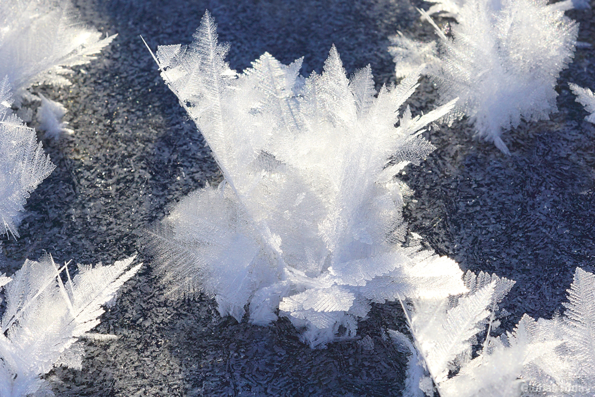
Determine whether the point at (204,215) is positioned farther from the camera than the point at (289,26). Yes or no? no
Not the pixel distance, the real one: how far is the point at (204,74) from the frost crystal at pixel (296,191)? 20 millimetres
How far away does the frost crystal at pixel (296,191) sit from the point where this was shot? 118 millimetres
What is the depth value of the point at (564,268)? 121 millimetres
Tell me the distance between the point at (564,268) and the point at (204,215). 50 millimetres
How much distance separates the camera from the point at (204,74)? 116 millimetres
